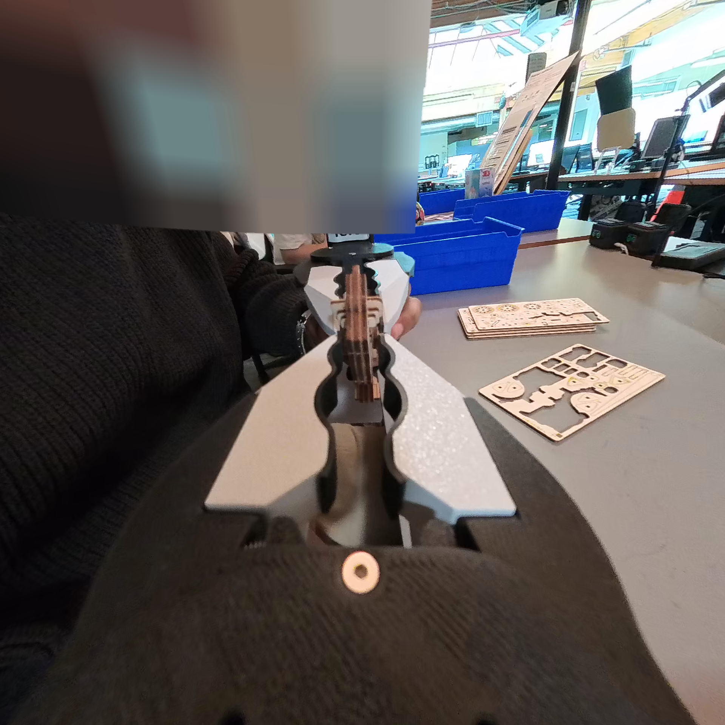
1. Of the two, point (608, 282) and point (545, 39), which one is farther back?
point (545, 39)
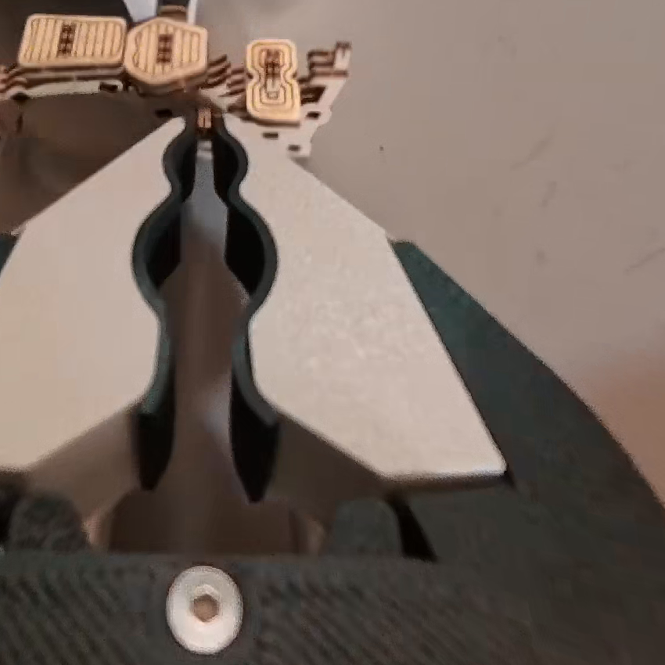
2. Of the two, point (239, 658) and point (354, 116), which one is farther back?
point (354, 116)
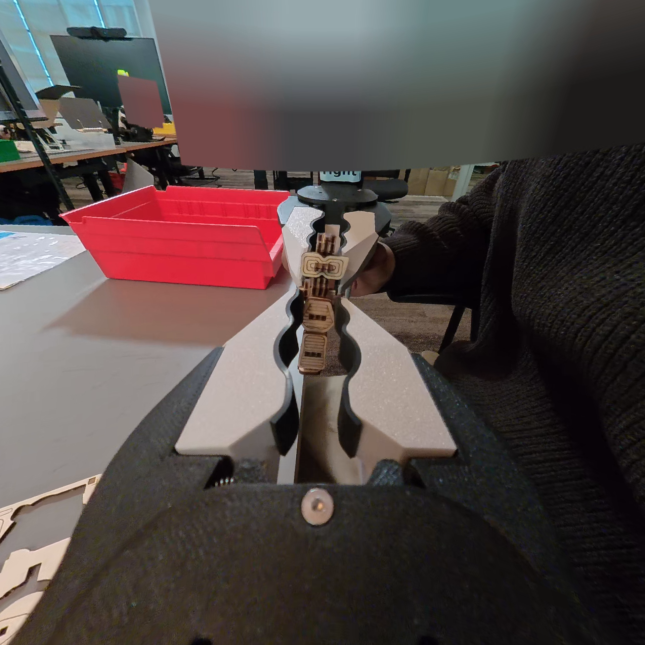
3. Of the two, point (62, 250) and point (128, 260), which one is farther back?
point (62, 250)
